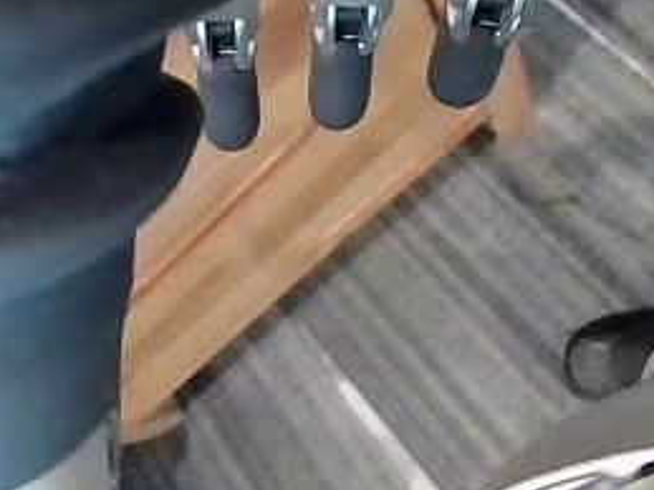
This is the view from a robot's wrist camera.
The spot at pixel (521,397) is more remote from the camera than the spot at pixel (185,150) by 52.3 centimeters.
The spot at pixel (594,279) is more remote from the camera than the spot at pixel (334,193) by 10.6 centimeters.
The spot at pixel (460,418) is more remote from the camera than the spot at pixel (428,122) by 12.6 centimeters.
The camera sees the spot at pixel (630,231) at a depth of 57.0 centimeters.
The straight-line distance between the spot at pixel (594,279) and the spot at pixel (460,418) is 14.3 centimeters.
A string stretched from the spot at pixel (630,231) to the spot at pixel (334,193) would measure 23.5 centimeters.
